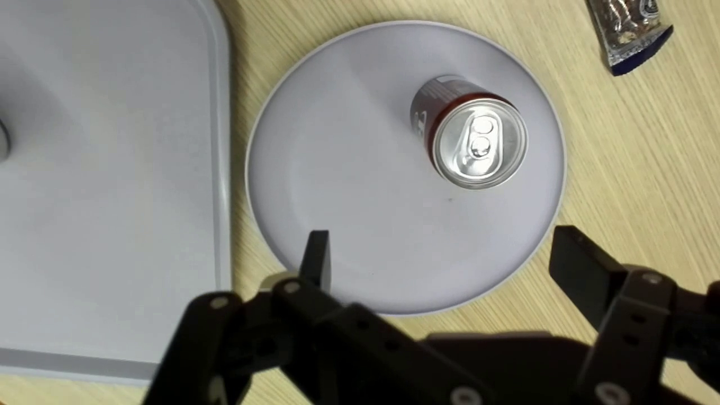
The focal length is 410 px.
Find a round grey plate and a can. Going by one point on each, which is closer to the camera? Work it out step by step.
Round grey plate: at (433, 239), depth: about 37.8 cm
Can: at (468, 124), depth: about 22.7 cm
Compare the depths: 22.7 < 37.8
Answer: can
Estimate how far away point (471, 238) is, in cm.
37.7
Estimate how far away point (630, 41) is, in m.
0.29
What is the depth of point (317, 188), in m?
0.36
